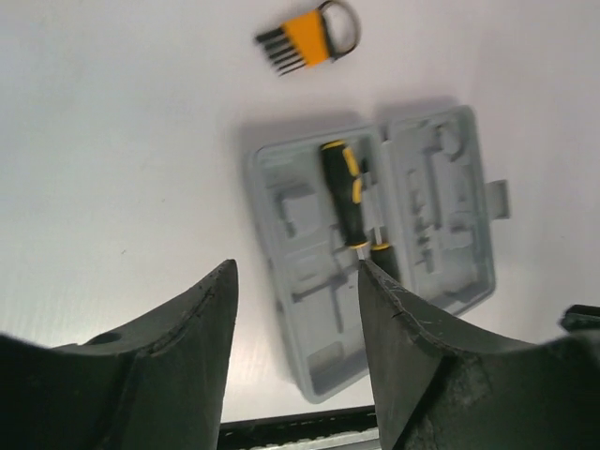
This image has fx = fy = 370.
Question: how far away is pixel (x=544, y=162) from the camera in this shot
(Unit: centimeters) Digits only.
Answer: 46.7

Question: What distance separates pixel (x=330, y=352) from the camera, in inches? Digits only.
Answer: 11.7

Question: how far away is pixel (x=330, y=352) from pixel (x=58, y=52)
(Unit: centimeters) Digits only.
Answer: 27.4

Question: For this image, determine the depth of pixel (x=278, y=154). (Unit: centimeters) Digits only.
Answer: 27.6

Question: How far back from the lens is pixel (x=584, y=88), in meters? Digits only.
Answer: 0.513

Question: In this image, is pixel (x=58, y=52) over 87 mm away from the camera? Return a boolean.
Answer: true

